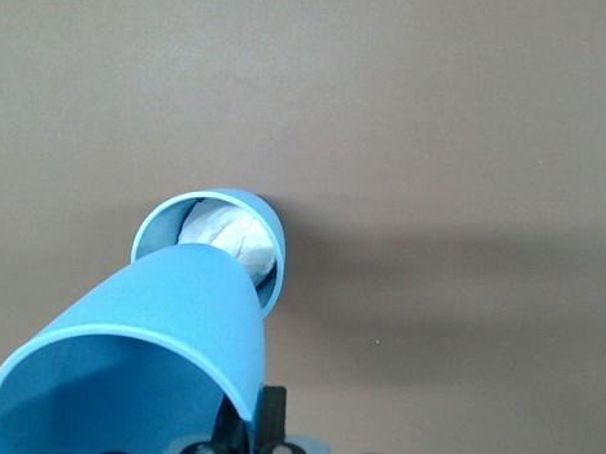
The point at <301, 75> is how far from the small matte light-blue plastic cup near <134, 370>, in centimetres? 22.0 centimetres
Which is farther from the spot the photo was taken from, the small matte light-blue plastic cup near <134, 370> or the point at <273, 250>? the point at <273, 250>
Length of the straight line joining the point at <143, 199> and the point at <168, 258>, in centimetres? 17.8 centimetres
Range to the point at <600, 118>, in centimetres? 33.4 centimetres
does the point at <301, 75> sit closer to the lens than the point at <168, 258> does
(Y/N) N
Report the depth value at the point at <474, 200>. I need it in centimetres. 34.7 centimetres
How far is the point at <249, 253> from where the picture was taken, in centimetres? 31.4 centimetres
